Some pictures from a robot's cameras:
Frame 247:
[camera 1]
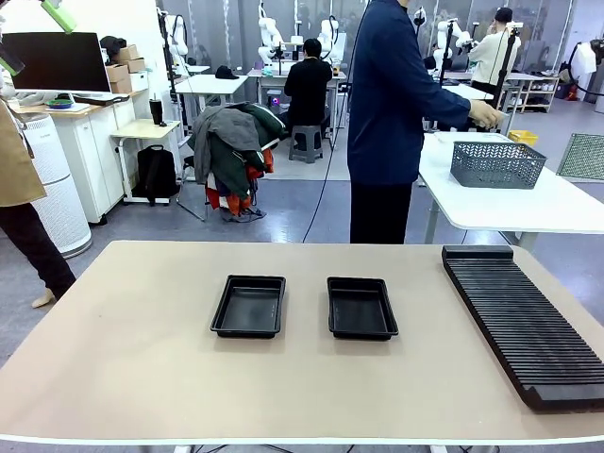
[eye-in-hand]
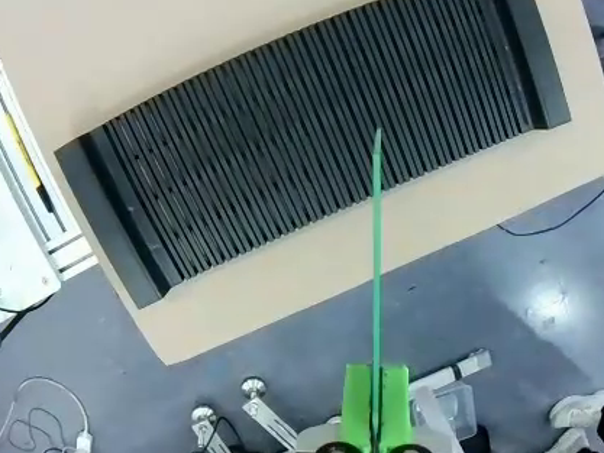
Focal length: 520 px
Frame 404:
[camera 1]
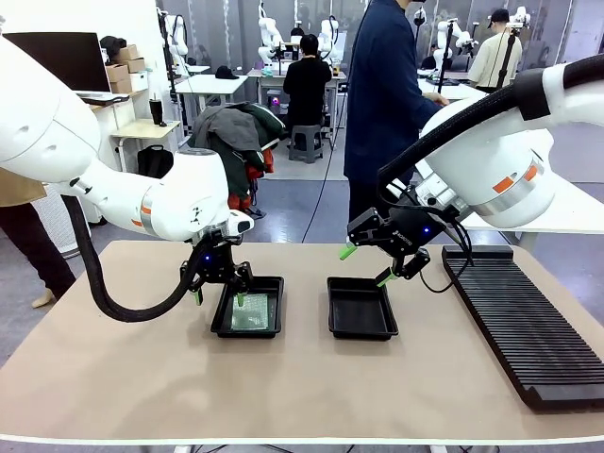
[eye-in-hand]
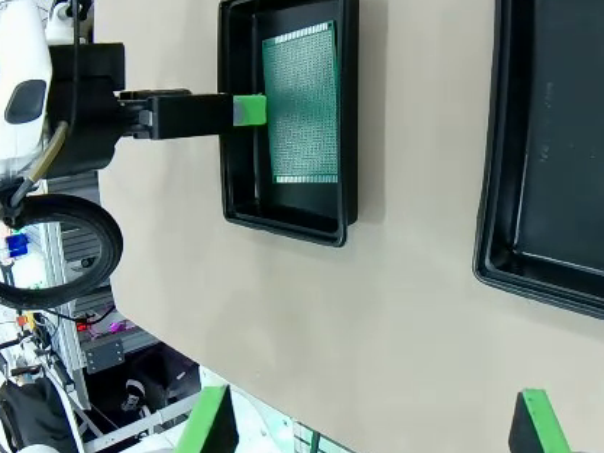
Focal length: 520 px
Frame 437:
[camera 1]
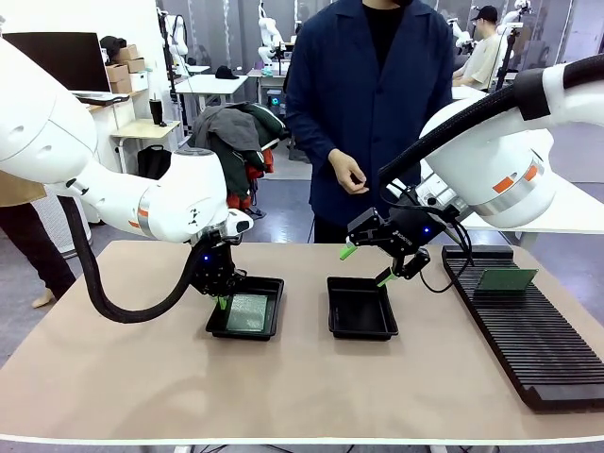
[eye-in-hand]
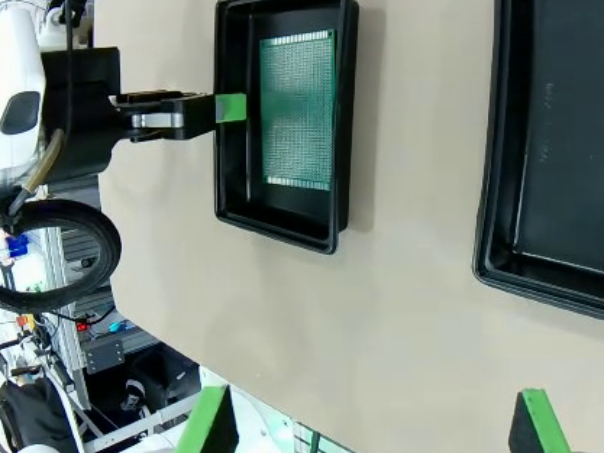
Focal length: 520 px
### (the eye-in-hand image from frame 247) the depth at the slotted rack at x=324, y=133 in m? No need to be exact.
0.49 metres

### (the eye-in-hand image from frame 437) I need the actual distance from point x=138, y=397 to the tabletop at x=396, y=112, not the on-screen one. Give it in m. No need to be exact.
2.44 metres

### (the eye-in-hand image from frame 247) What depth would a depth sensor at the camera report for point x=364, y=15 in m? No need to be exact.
0.46 metres

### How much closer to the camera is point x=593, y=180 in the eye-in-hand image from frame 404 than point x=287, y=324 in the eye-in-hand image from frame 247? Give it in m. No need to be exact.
1.32 metres

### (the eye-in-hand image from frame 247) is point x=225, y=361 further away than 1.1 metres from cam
Yes

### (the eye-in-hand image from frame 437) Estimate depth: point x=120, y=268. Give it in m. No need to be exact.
0.72 metres

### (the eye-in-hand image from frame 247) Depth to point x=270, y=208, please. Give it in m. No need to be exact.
0.51 metres

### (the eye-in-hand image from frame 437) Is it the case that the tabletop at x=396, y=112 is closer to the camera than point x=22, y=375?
Yes

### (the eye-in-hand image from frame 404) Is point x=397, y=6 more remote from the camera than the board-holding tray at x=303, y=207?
No

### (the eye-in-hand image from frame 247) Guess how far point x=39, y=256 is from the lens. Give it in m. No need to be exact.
0.65 metres

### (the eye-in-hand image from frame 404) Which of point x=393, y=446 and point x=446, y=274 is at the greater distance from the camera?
Point x=393, y=446

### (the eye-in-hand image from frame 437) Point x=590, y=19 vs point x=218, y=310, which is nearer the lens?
Point x=590, y=19

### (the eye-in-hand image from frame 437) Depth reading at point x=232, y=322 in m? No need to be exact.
0.52 metres

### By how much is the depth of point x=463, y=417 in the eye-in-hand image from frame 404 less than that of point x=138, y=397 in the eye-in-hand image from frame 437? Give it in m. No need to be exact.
2.08 metres

